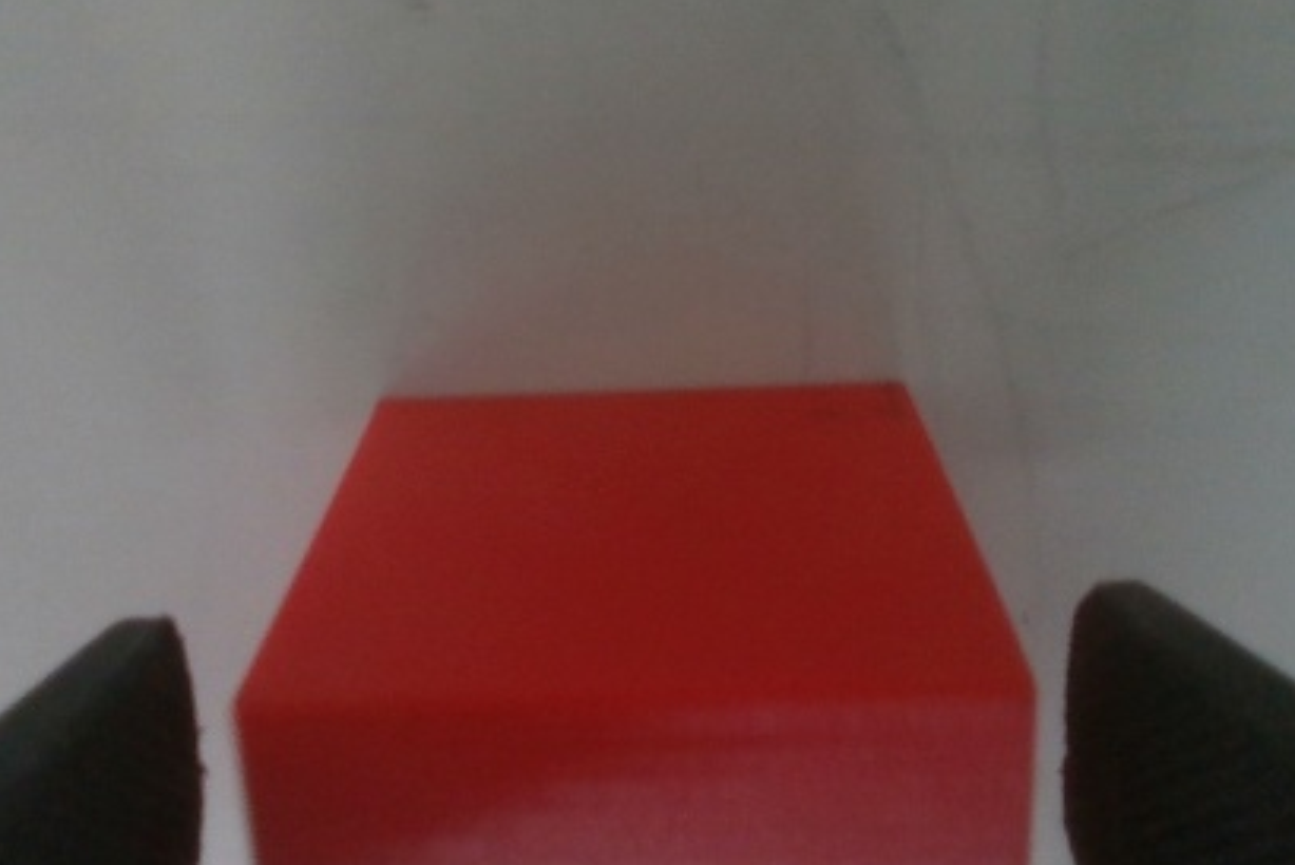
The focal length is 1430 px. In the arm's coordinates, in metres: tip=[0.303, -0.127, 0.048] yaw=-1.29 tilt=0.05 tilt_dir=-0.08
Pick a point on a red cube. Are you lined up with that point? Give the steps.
Red cube: pixel (647, 619)
Going straight down, the gripper lands at: (645, 723)
Gap right in the image ≈ 0.000 m
Gap up in the image ≈ 0.014 m
Image right, in the arm's axes = (cos(yaw), sin(yaw)) = (cos(-1.29), sin(-1.29)) = (0.277, -0.961)
Image up, in the arm's axes = (-sin(yaw), cos(yaw)) = (0.961, 0.277)
Move = gap right × image right + gap up × image up = 0.000 × (0.277, -0.961) + 0.014 × (0.961, 0.277) = (0.013, 0.004) m
Goal = tip + move = (0.303, -0.127) + (0.013, 0.004) = (0.316, -0.123) m
Distance to move = √(0.013² + 0.004²) = 0.014 m
Lined up (within 0.02 m)? 0.014 < 0.02, so yes
